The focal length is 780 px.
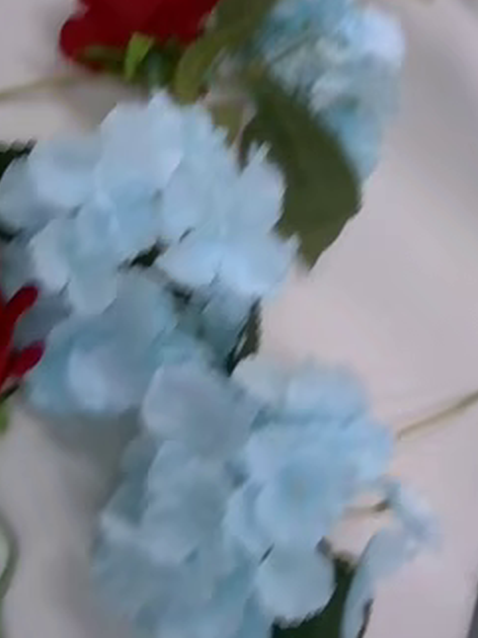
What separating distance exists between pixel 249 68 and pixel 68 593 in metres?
0.302

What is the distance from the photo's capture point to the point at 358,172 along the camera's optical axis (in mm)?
456

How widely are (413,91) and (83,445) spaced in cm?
37.6

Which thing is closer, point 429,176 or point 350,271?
point 350,271

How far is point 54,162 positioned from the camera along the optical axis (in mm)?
309

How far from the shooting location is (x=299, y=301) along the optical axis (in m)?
0.469

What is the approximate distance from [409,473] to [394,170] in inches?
8.28

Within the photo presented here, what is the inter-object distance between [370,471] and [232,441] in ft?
0.192

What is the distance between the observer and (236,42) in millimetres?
414

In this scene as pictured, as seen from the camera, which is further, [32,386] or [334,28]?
[334,28]

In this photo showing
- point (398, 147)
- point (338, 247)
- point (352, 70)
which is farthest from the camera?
point (398, 147)

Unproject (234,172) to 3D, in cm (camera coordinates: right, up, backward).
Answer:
(-0.2, 6.5, -34.2)

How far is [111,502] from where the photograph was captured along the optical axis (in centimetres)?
35.6

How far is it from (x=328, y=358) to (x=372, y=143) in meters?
0.131

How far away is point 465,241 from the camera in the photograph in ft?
1.887

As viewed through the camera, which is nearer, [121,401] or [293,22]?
[121,401]

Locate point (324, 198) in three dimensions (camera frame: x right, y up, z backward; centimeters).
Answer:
(5.0, 7.1, -45.2)

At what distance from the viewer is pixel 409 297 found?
52.5 centimetres

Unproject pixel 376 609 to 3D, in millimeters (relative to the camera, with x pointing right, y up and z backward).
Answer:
(78, -166, -449)

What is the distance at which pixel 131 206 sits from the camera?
1.042 ft

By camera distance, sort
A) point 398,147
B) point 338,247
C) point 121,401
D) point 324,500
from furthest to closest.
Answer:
point 398,147 > point 338,247 > point 121,401 > point 324,500

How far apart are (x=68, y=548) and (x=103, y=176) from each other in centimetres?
17.0

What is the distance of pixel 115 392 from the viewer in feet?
1.157
